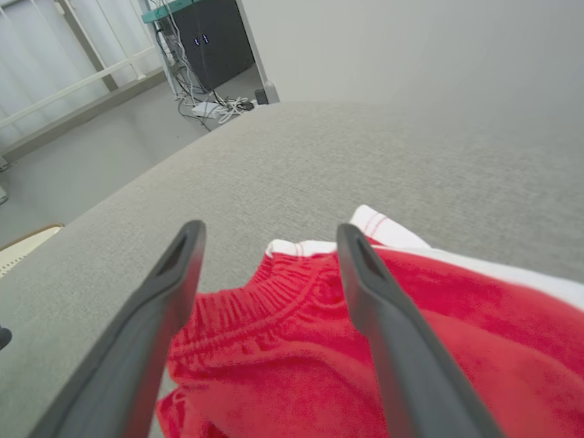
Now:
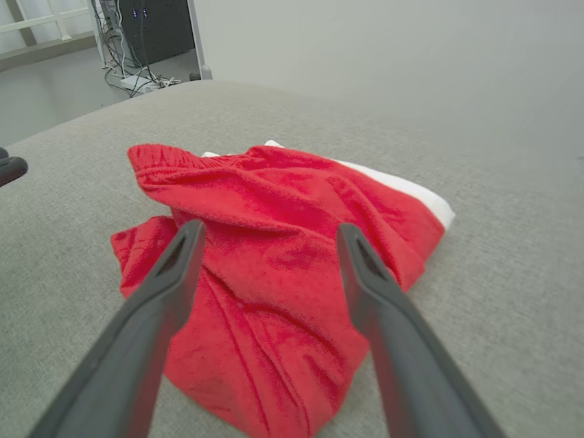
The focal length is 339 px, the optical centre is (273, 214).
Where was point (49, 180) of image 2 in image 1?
[107, 270]
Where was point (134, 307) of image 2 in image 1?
on the gripper
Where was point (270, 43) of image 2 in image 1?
[334, 46]
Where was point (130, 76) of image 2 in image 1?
[200, 103]
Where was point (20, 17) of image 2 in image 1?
[100, 67]
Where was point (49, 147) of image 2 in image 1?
[111, 221]
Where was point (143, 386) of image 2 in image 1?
on the gripper
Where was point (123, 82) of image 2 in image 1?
[194, 110]
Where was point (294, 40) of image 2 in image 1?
[362, 36]
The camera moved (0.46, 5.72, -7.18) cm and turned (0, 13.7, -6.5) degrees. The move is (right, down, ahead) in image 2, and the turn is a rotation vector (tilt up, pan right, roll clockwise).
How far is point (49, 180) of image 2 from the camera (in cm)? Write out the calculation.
Match in image 1: (107, 270)
Lens distortion: small
Without the rotation = (107, 270) rotated by (0, -13.7, 6.5) degrees = (-16, 252)
Disparity in y = 252 - 180 = 72 px
Pixels from centre = 252 - 214 = 38 px
Depth = (focal length × move down - pixels from centre × move ahead) / disparity = (339 × 5.72 - 38 × (-7.18)) / 72 = (1939.08 - (-272.84)) / 72 = 2211.92 / 72 = 30.7 cm
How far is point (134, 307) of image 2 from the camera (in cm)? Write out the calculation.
Match in image 1: it moves with the camera, so can't triangulate
Depth ≈ 7.4 cm
